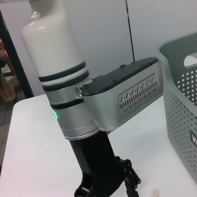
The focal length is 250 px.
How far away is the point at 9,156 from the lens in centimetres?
57.4

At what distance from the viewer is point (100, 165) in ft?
1.063

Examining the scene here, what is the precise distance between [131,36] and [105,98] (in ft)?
2.141

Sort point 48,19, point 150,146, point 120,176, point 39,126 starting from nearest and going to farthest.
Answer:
point 48,19
point 120,176
point 150,146
point 39,126

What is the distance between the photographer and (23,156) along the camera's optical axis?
56.2 cm

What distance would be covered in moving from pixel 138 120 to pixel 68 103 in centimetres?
31.3

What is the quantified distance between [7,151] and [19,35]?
1.267 ft

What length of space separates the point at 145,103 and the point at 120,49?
61.7 cm

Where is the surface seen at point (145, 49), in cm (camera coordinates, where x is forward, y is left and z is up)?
(90.1, -17.3, 17.7)

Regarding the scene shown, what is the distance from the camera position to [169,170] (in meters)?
0.437

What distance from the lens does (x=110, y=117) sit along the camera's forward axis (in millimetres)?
276

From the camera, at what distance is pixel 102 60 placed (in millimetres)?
906

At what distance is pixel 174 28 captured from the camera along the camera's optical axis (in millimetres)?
860

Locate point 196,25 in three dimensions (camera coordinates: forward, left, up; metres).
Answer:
(0.850, -0.339, 0.252)

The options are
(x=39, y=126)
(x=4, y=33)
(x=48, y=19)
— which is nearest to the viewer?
(x=48, y=19)

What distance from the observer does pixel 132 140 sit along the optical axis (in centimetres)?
52.5

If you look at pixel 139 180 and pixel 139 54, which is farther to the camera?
pixel 139 54

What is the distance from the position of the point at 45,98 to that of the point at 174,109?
0.465 metres

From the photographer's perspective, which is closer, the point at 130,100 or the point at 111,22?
the point at 130,100

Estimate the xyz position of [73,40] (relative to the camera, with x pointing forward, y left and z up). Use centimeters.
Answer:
(29.6, 3.0, 6.8)

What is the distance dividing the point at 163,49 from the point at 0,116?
198.9 centimetres

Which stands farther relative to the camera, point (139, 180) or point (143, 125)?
point (143, 125)

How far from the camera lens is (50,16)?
0.917 ft
